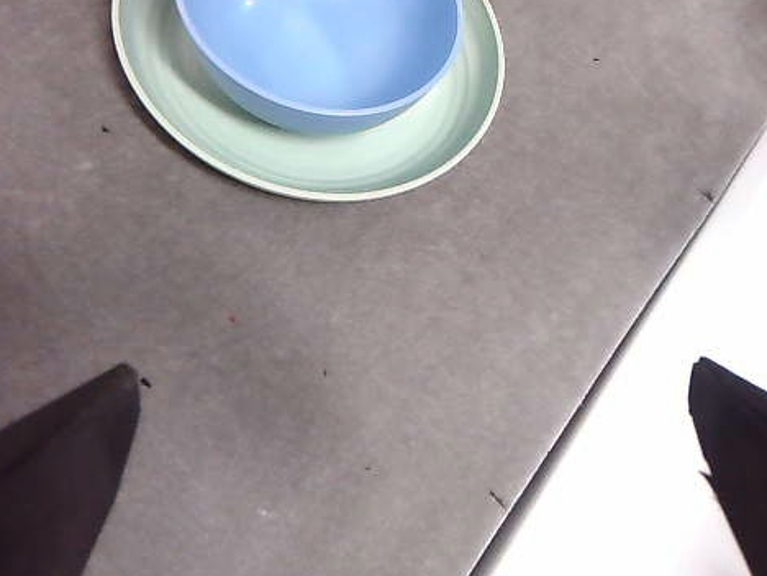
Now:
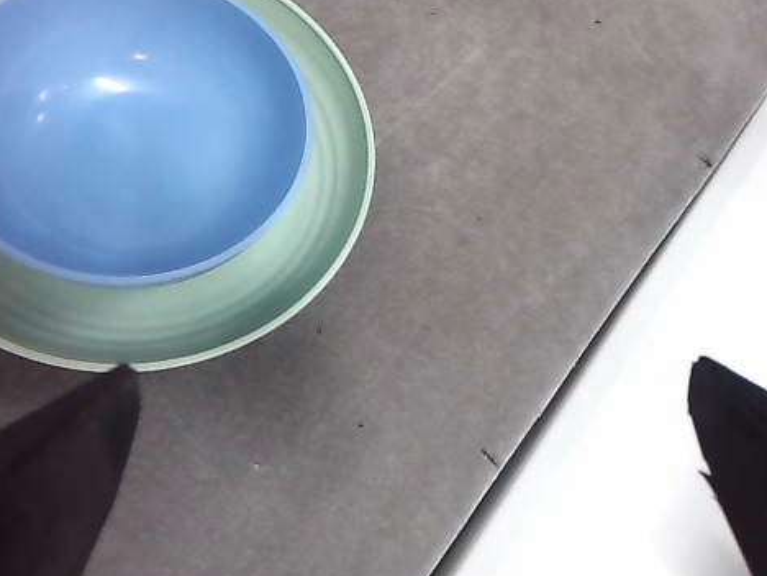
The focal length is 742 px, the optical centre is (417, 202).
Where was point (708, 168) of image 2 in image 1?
[709, 202]
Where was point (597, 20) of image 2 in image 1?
[595, 58]
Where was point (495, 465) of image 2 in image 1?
[504, 506]
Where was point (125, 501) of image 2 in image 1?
[133, 549]
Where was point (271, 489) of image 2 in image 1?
[279, 535]
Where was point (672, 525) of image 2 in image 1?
[683, 565]
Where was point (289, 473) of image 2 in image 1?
[296, 518]
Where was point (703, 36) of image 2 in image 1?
[701, 71]
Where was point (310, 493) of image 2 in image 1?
[318, 538]
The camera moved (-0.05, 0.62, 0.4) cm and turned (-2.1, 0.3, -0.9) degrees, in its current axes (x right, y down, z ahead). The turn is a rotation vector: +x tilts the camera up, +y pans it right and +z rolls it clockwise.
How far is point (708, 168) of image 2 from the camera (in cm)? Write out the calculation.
Same point in image 1: (709, 202)
Lens distortion: small
With the camera's turn undone = (709, 202) rotated by (2.1, -0.3, 0.9) degrees = (705, 179)
Shift in y = 179 - 168 = 11 px
Pixels from centre = 179 - 202 = -23 px
Depth = (focal length * move down - pixels from centre * move ahead) / shift = (742 * 0.62 - (-23) * 0.4) / 11 = (460.04 - (-9.2)) / 11 = 469.24 / 11 = 42.7 cm
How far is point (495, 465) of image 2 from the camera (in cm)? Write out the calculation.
Same point in image 1: (504, 506)
Lens distortion: small
With the camera's turn undone = (504, 506) rotated by (2.1, -0.3, 0.9) degrees = (494, 476)
Shift in y = 476 - 465 = 11 px
Pixels from centre = 476 - 202 = 274 px
Depth = (focal length * move down - pixels from centre * move ahead) / shift = (742 * 0.62 - 274 * 0.4) / 11 = (460.04 - 109.6) / 11 = 350.44 / 11 = 31.9 cm
